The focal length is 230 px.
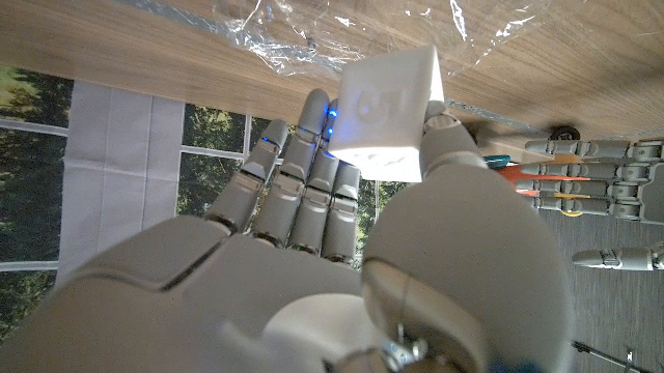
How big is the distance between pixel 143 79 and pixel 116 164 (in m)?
0.150

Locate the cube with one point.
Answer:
(389, 104)

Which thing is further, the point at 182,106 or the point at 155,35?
the point at 182,106

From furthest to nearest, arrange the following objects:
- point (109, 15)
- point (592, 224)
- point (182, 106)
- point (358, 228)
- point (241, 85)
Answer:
point (592, 224)
point (358, 228)
point (182, 106)
point (241, 85)
point (109, 15)

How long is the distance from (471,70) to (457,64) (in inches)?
0.97

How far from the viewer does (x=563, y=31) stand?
0.204 m

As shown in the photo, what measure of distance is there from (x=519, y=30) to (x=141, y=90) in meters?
0.534

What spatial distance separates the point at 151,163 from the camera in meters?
0.420

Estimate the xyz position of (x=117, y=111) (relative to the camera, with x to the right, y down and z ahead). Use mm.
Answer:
(-374, -132, 395)

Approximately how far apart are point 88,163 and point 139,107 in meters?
0.116

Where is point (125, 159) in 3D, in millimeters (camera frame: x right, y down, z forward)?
(-369, -57, 402)

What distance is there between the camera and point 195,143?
1.470ft

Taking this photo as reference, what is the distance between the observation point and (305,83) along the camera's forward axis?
1.083 feet

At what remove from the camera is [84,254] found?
15.05 inches

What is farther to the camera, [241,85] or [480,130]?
[480,130]

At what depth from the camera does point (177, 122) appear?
0.436m

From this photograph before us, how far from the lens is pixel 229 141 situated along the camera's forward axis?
0.472 metres

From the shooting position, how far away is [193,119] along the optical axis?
447mm
